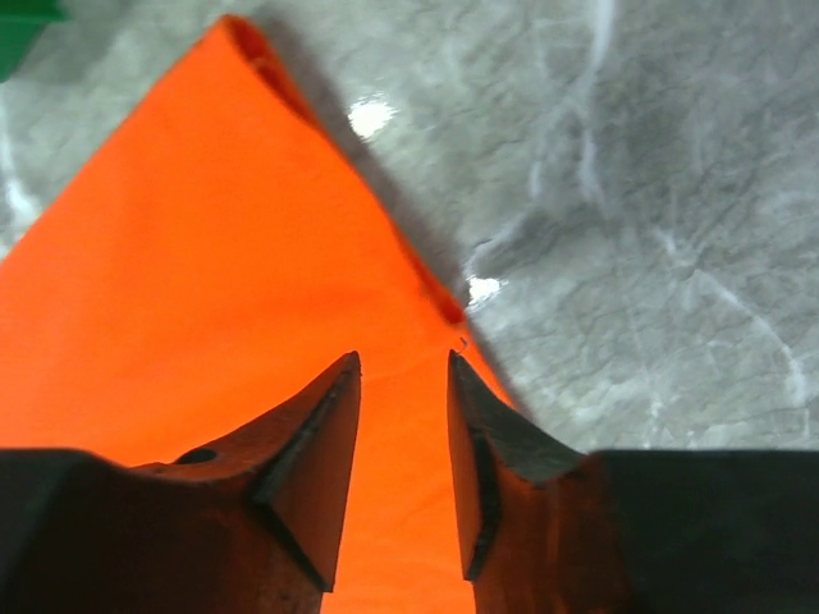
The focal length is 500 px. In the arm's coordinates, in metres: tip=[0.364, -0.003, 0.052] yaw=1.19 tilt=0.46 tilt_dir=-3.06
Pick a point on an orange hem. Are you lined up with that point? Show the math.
Orange hem: at (433, 292)
Spot straight below the gripper: (429, 307)
Error right in the image ~ 0.001 m
Error up in the image ~ 0.006 m
Image right, in the arm's axes = (cos(yaw), sin(yaw)) = (cos(1.19), sin(1.19)) = (0.372, 0.928)
Image up, in the arm's axes = (-sin(yaw), cos(yaw)) = (-0.928, 0.372)
Move = error right * image right + error up * image up = 0.001 * (0.372, 0.928) + 0.006 * (-0.928, 0.372) = (-0.005, 0.003) m
Target = tip + move = (0.364, -0.003) + (-0.005, 0.003) = (0.359, 0.000) m
Length of the move = sqrt((-0.005)**2 + 0.003**2) = 0.006 m
Lined up (within 0.02 m)? 0.006 < 0.02, so yes
